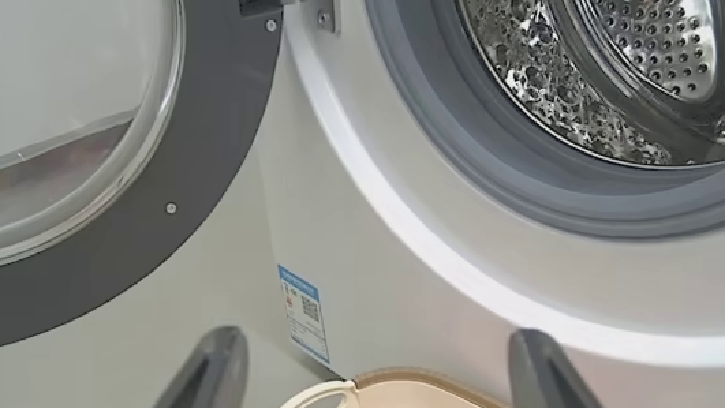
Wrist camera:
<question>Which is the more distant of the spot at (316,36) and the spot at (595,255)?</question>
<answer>spot at (316,36)</answer>
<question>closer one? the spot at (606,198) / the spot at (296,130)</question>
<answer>spot at (606,198)</answer>
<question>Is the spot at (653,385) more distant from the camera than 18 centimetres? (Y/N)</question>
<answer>Y</answer>
